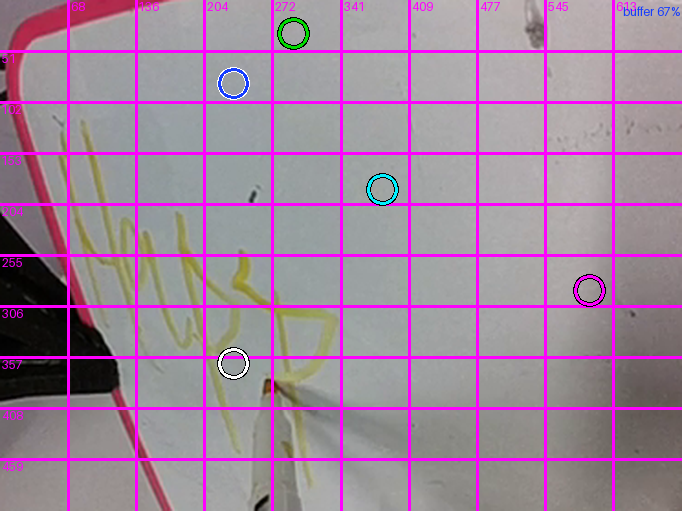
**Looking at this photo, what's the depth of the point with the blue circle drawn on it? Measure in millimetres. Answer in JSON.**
{"answer_mm": 107}

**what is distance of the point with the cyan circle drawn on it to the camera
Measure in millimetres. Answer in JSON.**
{"answer_mm": 99}

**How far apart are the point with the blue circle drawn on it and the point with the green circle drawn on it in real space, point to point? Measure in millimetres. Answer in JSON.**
{"answer_mm": 17}

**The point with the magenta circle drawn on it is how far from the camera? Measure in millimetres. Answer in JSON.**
{"answer_mm": 86}

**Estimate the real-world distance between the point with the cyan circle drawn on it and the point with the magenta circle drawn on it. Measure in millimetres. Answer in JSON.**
{"answer_mm": 35}

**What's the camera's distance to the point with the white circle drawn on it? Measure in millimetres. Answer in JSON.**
{"answer_mm": 145}

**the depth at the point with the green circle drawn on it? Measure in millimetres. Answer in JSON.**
{"answer_mm": 95}

